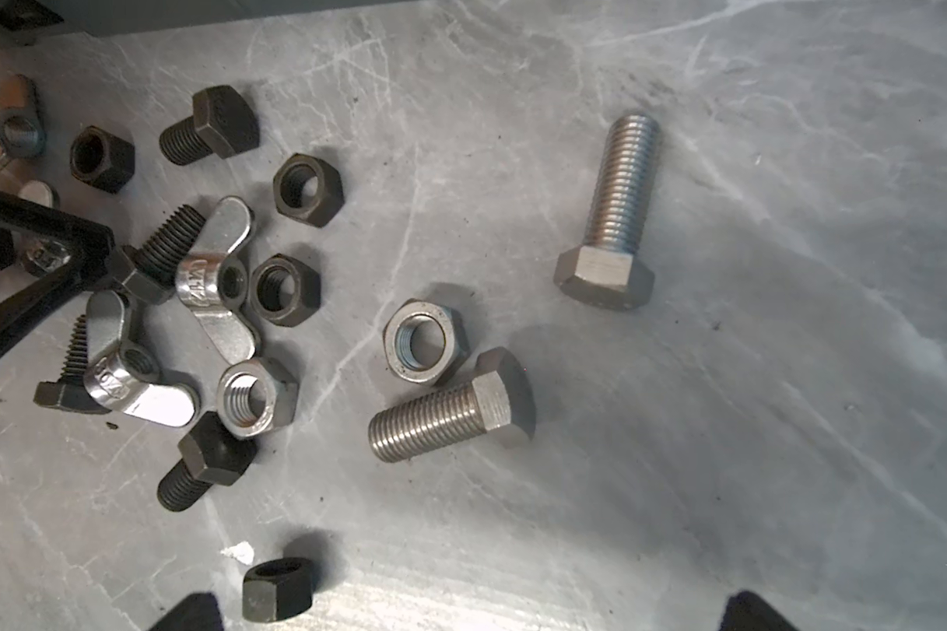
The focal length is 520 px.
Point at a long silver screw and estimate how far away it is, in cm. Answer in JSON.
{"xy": [617, 200], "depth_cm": 14.6}
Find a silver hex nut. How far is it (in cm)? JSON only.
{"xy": [425, 352], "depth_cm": 17.3}
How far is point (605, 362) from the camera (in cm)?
15.8
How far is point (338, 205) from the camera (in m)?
0.184
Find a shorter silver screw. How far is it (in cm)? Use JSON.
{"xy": [450, 410], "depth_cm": 15.1}
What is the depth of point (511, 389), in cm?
14.7
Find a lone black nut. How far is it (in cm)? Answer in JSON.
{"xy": [277, 589], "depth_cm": 15.8}
